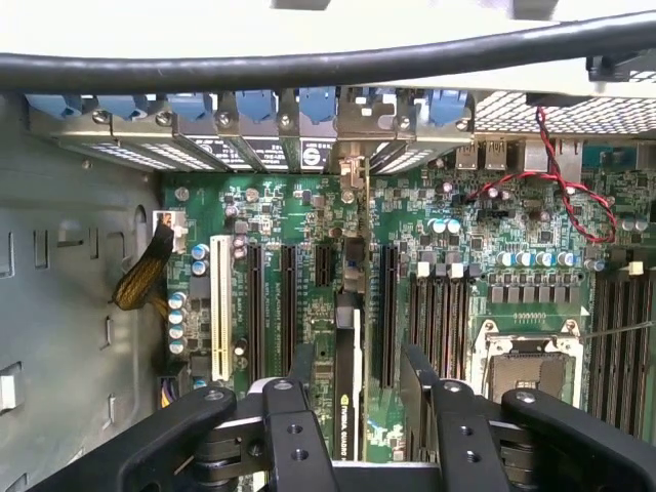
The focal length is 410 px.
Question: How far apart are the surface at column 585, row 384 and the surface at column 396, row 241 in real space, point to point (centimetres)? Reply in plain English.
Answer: Best guess: 16.3 cm.

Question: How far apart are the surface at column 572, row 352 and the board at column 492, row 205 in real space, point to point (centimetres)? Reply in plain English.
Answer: Best guess: 11.2 cm.

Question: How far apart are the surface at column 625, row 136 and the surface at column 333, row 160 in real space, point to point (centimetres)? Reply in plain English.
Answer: Best guess: 16.5 cm.

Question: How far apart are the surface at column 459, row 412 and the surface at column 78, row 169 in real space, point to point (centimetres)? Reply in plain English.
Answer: Best guess: 16.6 cm.

